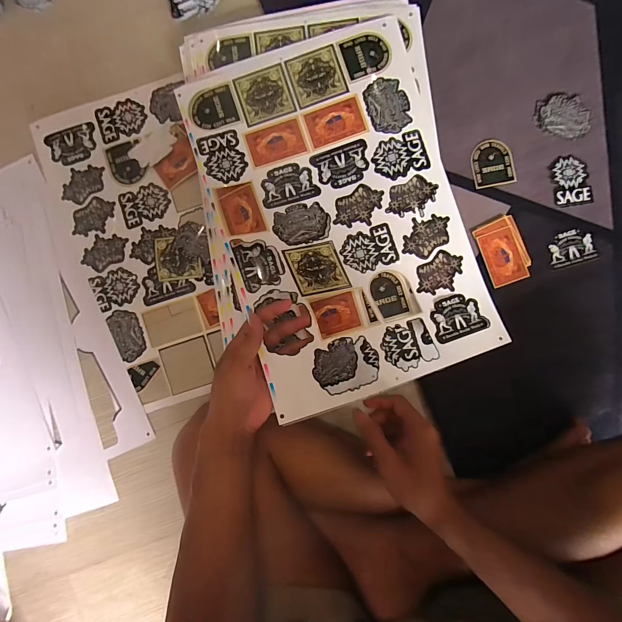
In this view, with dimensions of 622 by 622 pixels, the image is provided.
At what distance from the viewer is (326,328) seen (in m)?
0.436

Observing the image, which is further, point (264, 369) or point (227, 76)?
point (227, 76)

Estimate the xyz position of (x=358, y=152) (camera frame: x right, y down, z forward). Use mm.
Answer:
(66, -220, 440)

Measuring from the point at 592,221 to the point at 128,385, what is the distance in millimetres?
725

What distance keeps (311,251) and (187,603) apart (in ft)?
1.275

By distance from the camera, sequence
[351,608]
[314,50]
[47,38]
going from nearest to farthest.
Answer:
[351,608]
[314,50]
[47,38]

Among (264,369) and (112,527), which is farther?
(112,527)

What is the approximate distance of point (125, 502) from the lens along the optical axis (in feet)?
1.581

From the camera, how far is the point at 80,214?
487 mm

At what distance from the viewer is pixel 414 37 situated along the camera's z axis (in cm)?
45.2

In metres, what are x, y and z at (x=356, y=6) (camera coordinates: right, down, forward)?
(0.064, -0.429, 0.446)

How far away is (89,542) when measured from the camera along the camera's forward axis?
1.567 feet

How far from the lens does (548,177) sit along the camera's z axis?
1.543ft

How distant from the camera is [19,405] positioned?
0.478m

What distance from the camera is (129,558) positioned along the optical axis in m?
0.481

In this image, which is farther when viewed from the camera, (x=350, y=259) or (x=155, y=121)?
(x=155, y=121)

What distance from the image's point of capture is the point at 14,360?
1.594 feet

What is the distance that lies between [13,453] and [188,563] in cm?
37.6

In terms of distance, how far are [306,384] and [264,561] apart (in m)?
0.191

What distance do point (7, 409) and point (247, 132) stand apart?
0.545m

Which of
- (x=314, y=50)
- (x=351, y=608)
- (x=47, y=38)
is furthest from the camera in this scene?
(x=47, y=38)

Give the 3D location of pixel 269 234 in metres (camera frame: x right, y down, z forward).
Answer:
(-0.055, -0.102, 0.420)

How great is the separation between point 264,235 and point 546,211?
416mm
